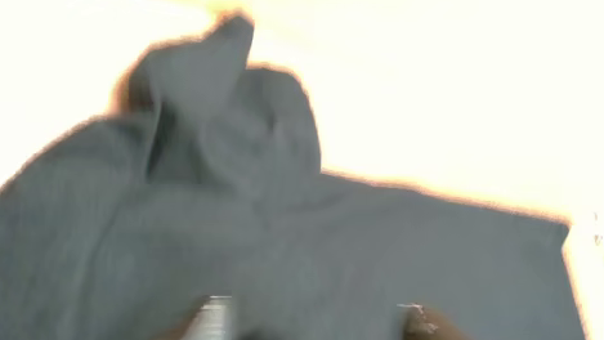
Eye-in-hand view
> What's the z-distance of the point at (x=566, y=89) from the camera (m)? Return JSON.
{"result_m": 0.543}
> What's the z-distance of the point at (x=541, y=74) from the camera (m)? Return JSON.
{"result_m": 0.503}
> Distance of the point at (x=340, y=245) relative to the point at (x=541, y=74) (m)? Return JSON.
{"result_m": 0.361}
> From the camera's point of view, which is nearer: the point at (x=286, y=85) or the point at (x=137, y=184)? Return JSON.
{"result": "point at (x=137, y=184)"}
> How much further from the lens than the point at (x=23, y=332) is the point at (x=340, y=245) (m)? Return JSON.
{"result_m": 0.125}
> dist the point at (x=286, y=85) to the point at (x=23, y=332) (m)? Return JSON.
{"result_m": 0.253}
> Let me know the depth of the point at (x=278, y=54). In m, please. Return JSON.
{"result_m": 0.377}
